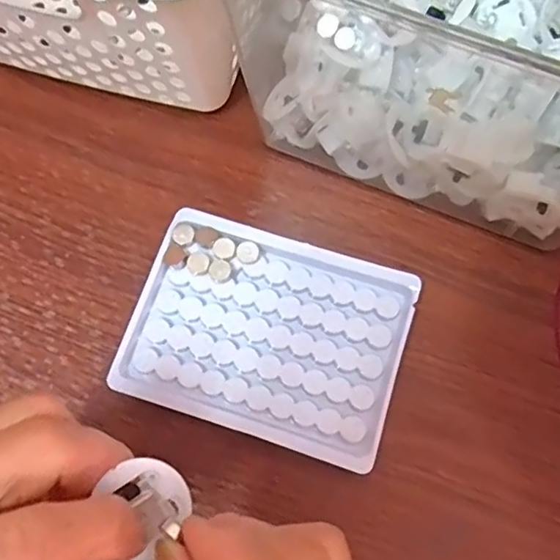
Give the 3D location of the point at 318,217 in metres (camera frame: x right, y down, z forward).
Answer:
(0.022, -0.035, 0.329)

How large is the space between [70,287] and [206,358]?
87mm

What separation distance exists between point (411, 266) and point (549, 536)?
0.480 ft

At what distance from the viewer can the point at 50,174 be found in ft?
1.07

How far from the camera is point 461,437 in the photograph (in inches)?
11.20

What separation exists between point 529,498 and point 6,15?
33.9 cm

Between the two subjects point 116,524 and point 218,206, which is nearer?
point 116,524

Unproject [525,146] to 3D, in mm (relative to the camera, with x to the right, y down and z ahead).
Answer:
(116, -63, 274)

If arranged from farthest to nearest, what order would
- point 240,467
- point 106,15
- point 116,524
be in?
point 240,467 > point 106,15 > point 116,524

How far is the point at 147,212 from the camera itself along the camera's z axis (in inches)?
12.66

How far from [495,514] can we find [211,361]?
15.4cm

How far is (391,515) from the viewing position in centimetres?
27.4

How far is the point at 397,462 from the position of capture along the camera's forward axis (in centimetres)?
28.0

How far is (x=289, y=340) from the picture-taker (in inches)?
11.15

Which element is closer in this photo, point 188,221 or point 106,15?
point 106,15

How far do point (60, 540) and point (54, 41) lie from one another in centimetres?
23.5

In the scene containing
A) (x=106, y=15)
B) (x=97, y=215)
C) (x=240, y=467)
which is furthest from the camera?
(x=97, y=215)

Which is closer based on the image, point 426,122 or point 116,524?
point 116,524

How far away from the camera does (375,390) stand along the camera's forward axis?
0.28m

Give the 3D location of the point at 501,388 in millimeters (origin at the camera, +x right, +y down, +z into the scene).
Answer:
(111, 55, 292)

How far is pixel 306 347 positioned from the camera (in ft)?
0.93

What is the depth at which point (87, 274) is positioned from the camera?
0.31 metres

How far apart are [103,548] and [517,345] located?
0.729 ft
